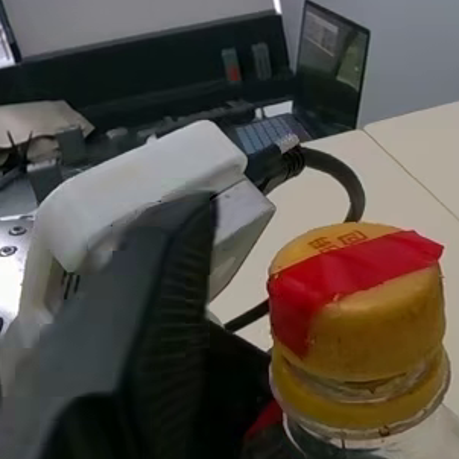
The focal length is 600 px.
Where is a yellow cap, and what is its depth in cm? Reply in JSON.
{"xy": [379, 335], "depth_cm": 7.7}
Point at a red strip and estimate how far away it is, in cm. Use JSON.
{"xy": [329, 275], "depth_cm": 8.0}
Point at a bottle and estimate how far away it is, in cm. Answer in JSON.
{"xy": [359, 438], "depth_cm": 8.6}
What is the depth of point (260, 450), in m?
0.106
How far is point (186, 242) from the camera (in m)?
0.087
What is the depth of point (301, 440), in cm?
9.2
